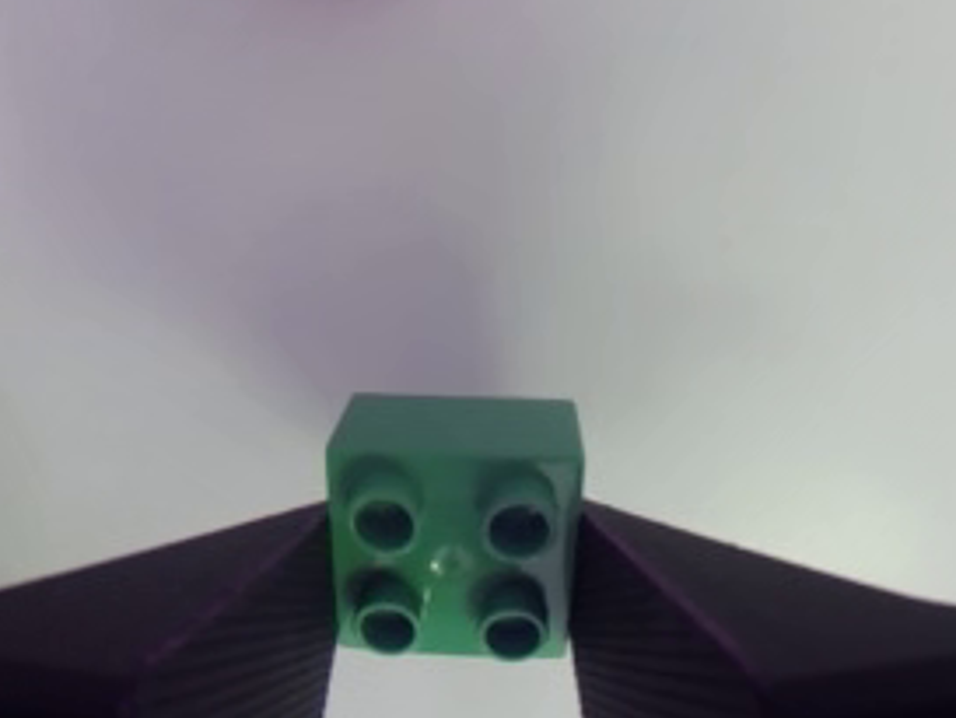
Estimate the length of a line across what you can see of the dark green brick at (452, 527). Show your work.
Real size ~ 3.5 cm
Endpoints: (449, 655), (457, 396)
Size in the image = sqrt((457 - 449)**2 + (655 - 396)**2) = 259 px
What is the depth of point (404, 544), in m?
0.094
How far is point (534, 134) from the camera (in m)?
0.128
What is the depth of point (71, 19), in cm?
13.0
